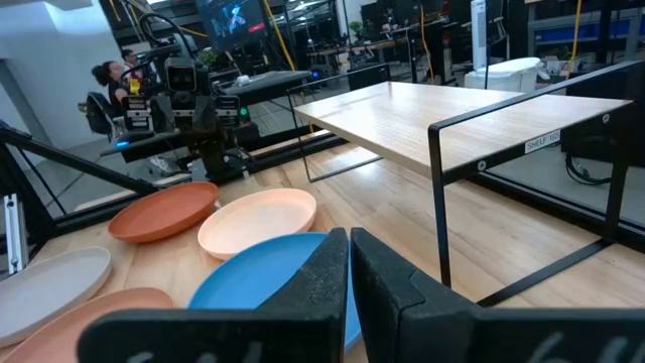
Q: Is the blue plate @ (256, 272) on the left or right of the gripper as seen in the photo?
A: To bring the tool in line with the blue plate @ (256, 272), nudge it left.
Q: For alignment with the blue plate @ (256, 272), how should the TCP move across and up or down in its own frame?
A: Aligning the claw with the blue plate @ (256, 272) in the gripper's own frame takes 3.6 inches left and 7.3 inches down.
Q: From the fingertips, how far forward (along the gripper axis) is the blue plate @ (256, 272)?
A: In the pointing direction, the distance still to close between the jaws and the blue plate @ (256, 272) is 9.3 inches.
